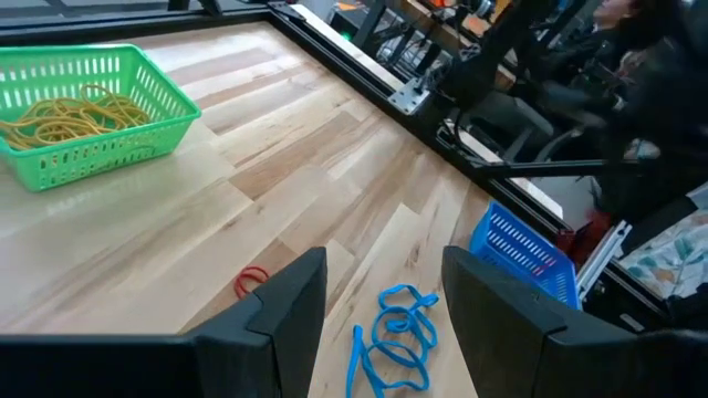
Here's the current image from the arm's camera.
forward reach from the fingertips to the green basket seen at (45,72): 9.3 in.
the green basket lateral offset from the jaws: Left: 11.3 in.
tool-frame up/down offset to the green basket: Up: 2.2 in.
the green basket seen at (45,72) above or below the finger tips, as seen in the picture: Above.
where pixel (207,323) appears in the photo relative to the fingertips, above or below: Below.
